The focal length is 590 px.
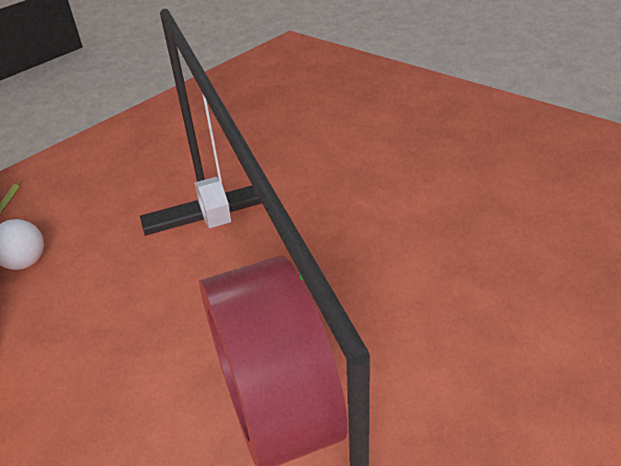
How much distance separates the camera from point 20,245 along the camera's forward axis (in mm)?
628

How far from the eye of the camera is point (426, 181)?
744mm

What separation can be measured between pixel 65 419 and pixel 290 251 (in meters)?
0.336

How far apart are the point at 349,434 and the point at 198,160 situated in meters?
0.457

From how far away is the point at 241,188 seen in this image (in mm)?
737

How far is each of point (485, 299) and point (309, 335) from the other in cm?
34.8

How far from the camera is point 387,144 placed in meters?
0.814

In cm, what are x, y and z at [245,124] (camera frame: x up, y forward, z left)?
(16.2, 88.2, 9.8)

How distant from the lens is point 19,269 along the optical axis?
0.650 metres

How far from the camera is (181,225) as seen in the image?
0.702 meters

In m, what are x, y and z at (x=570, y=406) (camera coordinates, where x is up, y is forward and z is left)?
(-0.141, 0.494, -0.212)

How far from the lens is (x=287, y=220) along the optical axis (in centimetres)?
30.5

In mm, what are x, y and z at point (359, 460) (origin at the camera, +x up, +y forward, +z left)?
(-109, 285, -23)

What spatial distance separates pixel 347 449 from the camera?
47.4cm

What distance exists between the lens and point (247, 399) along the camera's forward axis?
0.276 meters
